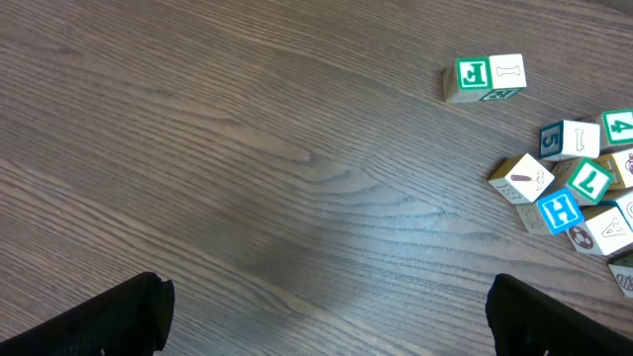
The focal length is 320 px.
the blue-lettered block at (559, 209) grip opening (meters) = 0.03
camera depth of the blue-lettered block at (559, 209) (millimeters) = 261
